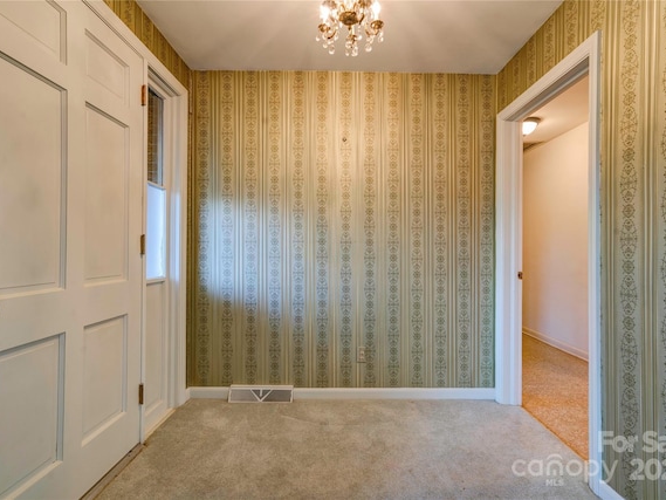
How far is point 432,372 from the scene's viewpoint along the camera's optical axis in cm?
250

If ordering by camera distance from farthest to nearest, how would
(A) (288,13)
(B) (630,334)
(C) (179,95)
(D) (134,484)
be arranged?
(C) (179,95) > (A) (288,13) > (D) (134,484) > (B) (630,334)

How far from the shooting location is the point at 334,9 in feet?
4.76

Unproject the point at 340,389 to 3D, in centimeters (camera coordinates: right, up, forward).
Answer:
(6, -112, 249)

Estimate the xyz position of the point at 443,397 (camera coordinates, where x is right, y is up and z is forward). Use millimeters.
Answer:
(888, -1184, 2466)

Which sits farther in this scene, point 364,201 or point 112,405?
point 364,201

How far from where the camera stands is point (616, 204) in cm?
138

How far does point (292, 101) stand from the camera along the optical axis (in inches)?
98.9

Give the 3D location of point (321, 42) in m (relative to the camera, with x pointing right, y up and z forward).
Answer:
(-0.07, 1.41, 2.12)

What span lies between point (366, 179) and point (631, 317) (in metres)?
1.79

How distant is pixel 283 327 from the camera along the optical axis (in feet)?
8.28

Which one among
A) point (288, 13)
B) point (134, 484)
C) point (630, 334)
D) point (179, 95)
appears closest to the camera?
point (630, 334)

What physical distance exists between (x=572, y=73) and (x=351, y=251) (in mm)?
1757

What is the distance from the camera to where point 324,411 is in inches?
89.9

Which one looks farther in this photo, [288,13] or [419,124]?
[419,124]

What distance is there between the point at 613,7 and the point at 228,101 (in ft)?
7.94

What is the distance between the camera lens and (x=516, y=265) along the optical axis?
93.6 inches

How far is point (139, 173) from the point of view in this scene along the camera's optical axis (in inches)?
73.3

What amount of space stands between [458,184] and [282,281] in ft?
5.34

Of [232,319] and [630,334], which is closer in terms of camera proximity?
[630,334]

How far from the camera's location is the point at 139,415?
1.91m

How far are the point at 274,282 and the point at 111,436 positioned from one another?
4.28 feet

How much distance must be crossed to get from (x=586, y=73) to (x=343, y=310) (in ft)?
7.04
